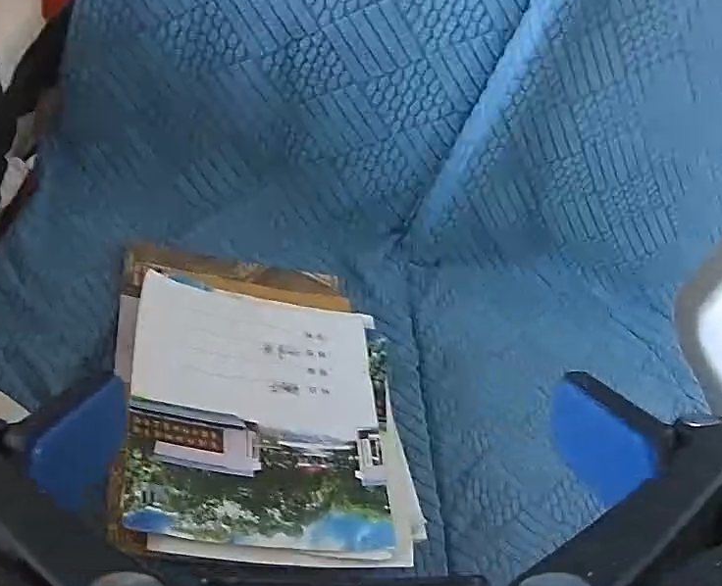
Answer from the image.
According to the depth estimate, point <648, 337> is 782 millimeters from the camera.
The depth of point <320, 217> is 679 millimeters.
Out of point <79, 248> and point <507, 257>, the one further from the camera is point <507, 257>.
